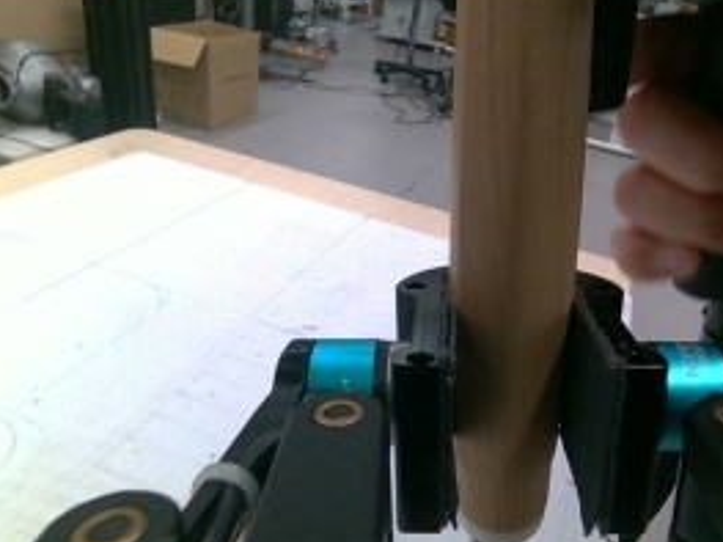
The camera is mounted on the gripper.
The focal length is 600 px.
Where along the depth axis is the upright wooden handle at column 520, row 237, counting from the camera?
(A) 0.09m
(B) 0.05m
A

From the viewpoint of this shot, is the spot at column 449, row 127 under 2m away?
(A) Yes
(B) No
B

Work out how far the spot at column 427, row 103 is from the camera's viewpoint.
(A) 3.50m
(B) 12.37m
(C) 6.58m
A

